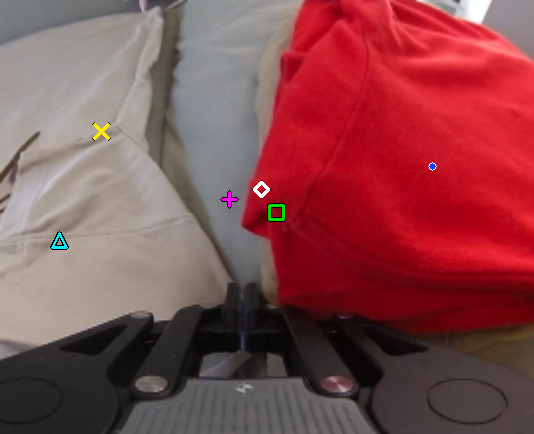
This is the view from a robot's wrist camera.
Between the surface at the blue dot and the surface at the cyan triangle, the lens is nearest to the surface at the blue dot.
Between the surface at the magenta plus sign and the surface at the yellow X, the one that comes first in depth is the surface at the magenta plus sign.
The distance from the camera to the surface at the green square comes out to eleven centimetres.
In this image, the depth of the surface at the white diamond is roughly eleven centimetres.
